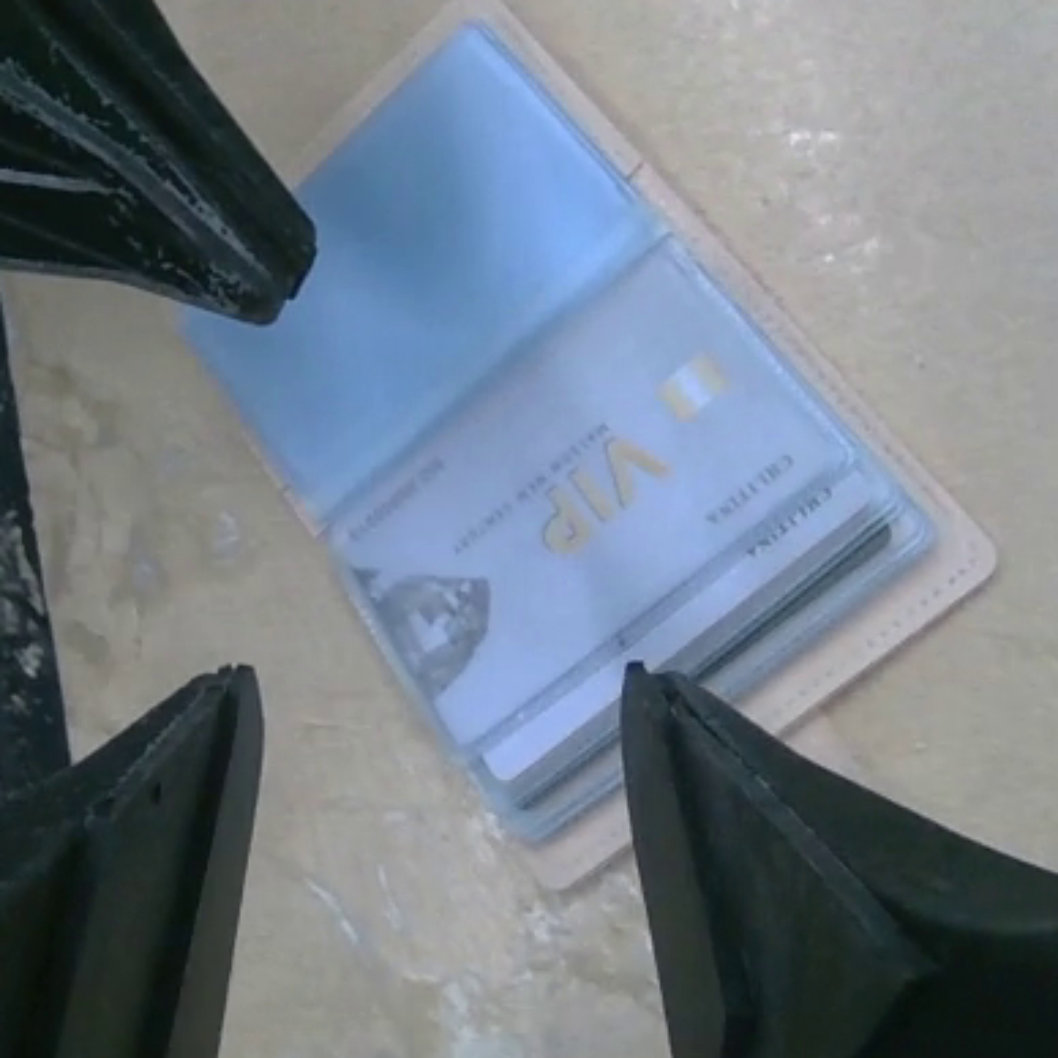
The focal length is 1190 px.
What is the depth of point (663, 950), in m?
0.12
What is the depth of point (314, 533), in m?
0.25
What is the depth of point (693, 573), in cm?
20.9
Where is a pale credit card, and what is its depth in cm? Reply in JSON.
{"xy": [552, 524], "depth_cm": 22.2}
